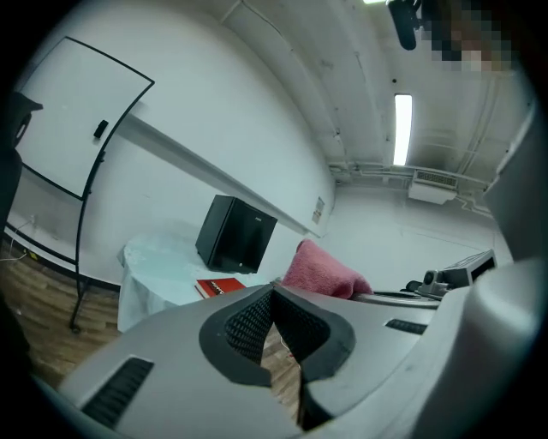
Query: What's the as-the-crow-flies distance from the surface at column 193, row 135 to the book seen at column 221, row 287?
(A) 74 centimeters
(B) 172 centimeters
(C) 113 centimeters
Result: C
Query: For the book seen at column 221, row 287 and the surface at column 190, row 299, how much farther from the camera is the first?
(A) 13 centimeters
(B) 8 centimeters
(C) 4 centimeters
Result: A
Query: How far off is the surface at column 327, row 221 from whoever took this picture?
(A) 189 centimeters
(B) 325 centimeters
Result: B
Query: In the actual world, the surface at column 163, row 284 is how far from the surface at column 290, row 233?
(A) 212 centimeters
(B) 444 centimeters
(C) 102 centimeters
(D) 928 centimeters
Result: A
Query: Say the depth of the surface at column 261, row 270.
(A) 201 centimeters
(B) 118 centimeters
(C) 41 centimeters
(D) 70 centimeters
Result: A
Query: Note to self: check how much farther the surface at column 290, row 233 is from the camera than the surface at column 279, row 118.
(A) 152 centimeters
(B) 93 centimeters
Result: B
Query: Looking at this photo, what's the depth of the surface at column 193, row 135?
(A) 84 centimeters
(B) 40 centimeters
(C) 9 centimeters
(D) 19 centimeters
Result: A
